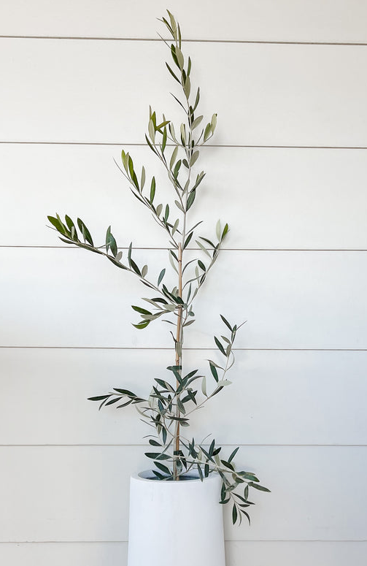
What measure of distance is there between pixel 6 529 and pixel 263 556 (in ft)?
1.89

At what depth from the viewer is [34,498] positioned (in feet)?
4.47

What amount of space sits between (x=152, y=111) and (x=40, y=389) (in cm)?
66

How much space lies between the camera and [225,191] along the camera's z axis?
139cm

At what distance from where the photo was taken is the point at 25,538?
1.36 meters

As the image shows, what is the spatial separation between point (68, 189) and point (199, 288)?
36cm

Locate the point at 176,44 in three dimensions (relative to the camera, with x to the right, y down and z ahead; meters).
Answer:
(-0.01, -0.52, 1.36)

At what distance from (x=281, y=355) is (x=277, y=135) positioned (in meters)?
0.49

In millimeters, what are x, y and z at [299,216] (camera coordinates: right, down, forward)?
(259, -148, 1397)

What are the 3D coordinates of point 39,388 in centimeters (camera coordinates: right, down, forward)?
(-32, 24, 137)

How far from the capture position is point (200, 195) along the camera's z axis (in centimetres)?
139

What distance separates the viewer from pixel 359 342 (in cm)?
140

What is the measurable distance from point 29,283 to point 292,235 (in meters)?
0.60

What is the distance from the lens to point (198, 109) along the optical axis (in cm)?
139

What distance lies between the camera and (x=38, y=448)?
1371mm

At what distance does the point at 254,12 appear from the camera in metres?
1.39

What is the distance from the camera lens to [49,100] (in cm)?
138

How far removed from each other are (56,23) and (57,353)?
73 cm
